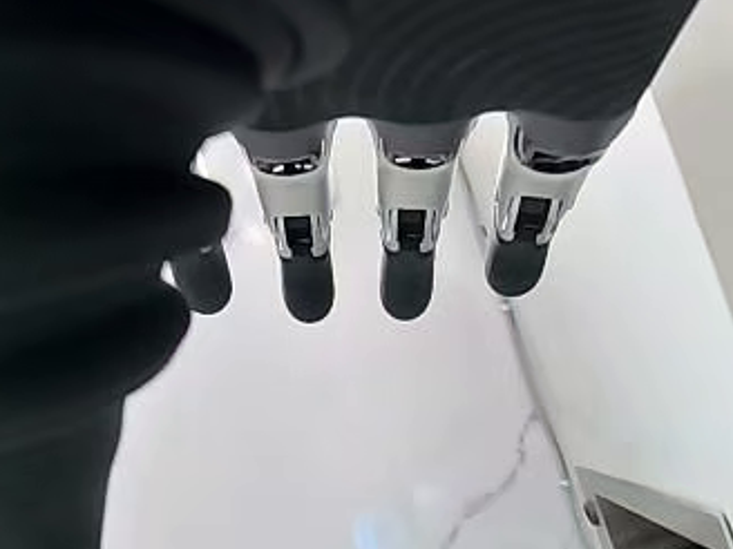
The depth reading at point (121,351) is 0.06 m.
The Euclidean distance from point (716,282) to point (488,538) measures 0.54 m.
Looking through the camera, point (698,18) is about 0.29 m away.
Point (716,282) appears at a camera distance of 0.28 m.
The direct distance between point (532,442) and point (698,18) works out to 0.54 m.
